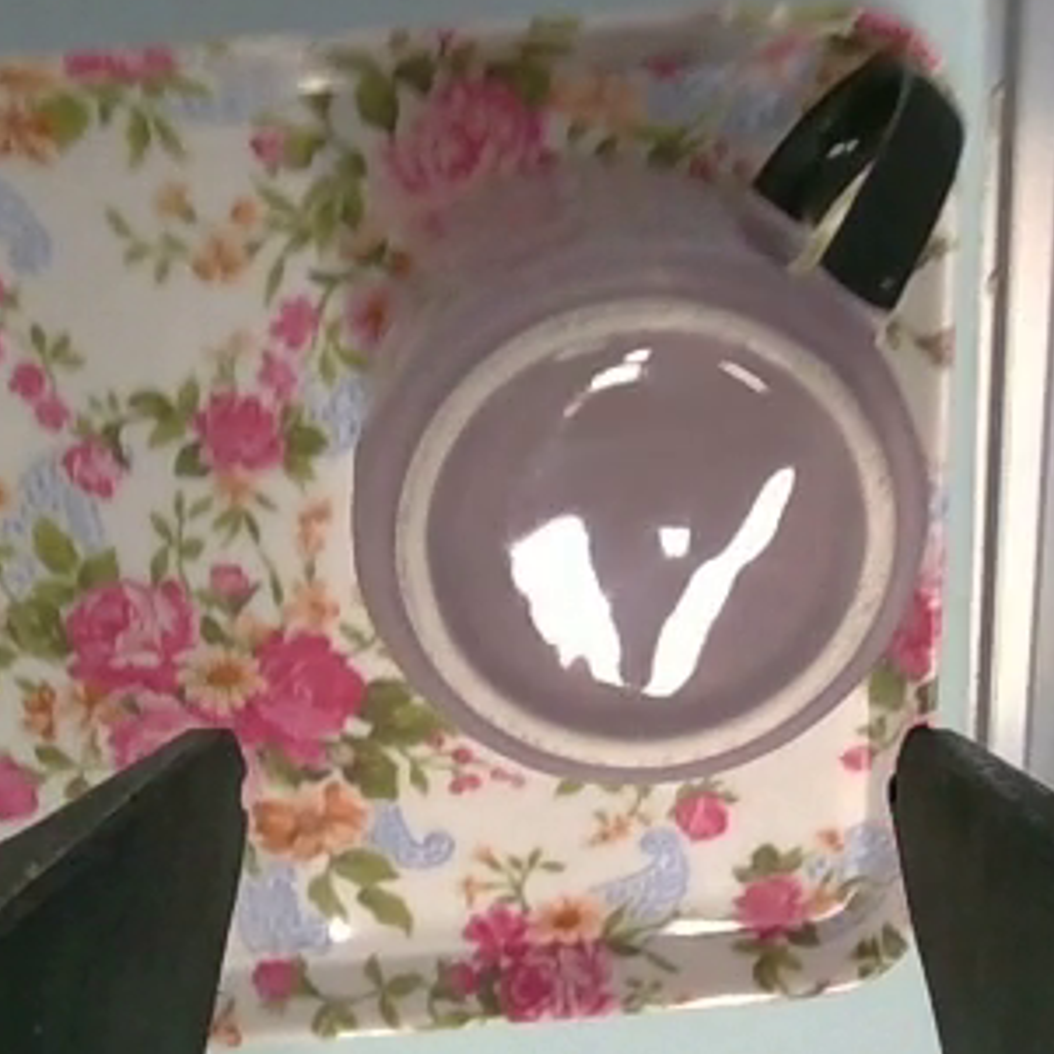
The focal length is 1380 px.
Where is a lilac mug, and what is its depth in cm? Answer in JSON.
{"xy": [646, 474], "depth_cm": 18.8}
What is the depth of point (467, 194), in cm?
25.5
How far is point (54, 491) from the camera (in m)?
0.272
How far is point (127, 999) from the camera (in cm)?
10.9
